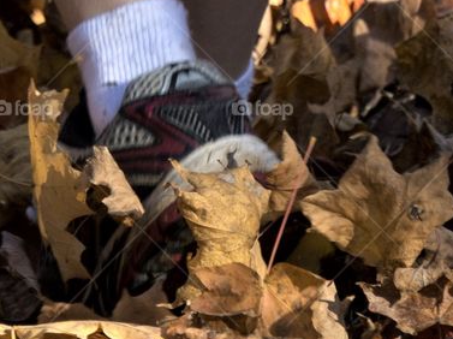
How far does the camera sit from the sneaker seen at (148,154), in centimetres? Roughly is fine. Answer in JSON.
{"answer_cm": 122}
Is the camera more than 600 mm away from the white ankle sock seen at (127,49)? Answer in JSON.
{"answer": true}
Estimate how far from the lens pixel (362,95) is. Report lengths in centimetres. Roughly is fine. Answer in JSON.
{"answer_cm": 146}
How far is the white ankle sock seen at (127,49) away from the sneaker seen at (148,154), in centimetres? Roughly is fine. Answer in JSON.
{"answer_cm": 6}
